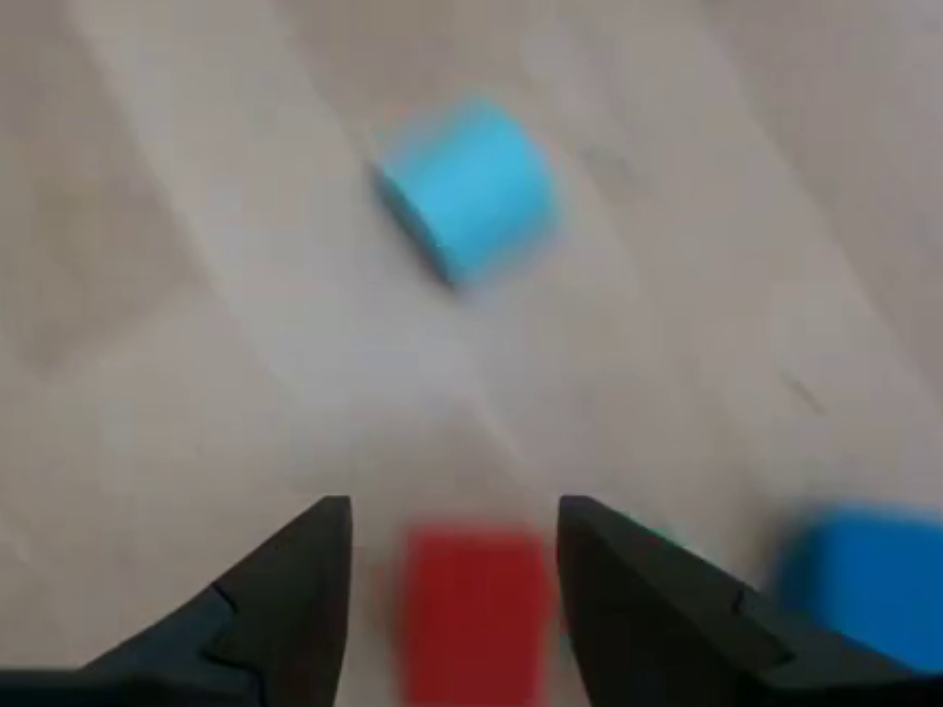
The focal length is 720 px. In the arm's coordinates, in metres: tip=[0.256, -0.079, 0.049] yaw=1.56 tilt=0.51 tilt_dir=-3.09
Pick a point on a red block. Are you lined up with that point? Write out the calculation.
Red block: pixel (479, 597)
Going straight down, the gripper lands at: (440, 517)
Gap right in the image ≈ 0.007 m
Gap up in the image ≈ -0.016 m
Image right, in the arm's axes = (cos(yaw), sin(yaw)) = (cos(1.56), sin(1.56)) = (0.011, 1.000)
Image up, in the arm's axes = (-sin(yaw), cos(yaw)) = (-1.000, 0.011)
Move = gap right · image right + gap up · image up = 0.007 · (0.011, 1.000) + (-0.016) · (-1.000, 0.011) = (0.016, 0.007) m
Goal = tip + move = (0.256, -0.079) + (0.016, 0.007) = (0.272, -0.072) m
Distance to move = √(0.016² + 0.007²) = 0.017 m
Lined up (within 0.02 m)? 0.017 < 0.02, so yes
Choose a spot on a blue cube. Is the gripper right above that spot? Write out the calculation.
Blue cube: pixel (875, 571)
Going straight down, the gripper lands at: (440, 517)
Gap right in the image ≈ 0.088 m
Gap up in the image ≈ -0.011 m
Image right, in the arm's axes = (cos(yaw), sin(yaw)) = (cos(1.56), sin(1.56)) = (0.011, 1.000)
Image up, in the arm's axes = (-sin(yaw), cos(yaw)) = (-1.000, 0.011)
Move = gap right · image right + gap up · image up = 0.088 · (0.011, 1.000) + (-0.011) · (-1.000, 0.011) = (0.012, 0.088) m
Goal = tip + move = (0.256, -0.079) + (0.012, 0.088) = (0.268, 0.009) m
Distance to move = √(0.012² + 0.088²) = 0.089 m
Lined up (within 0.02 m)? 0.089 ≥ 0.02, so no
